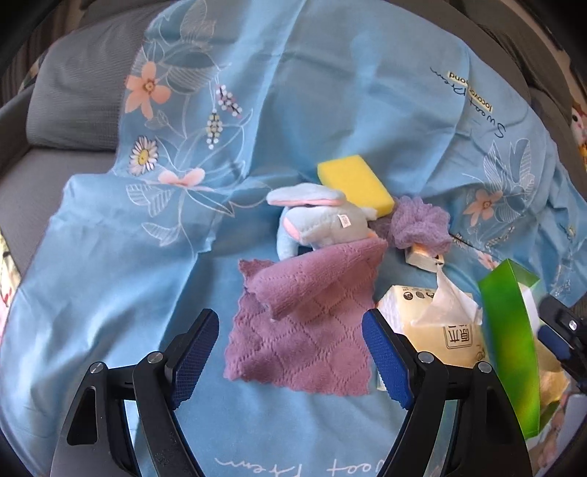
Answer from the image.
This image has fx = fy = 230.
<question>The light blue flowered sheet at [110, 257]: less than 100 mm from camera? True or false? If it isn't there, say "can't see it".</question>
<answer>false</answer>
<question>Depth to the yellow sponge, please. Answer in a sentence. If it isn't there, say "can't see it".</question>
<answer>In this image, the depth of the yellow sponge is roughly 252 mm.</answer>
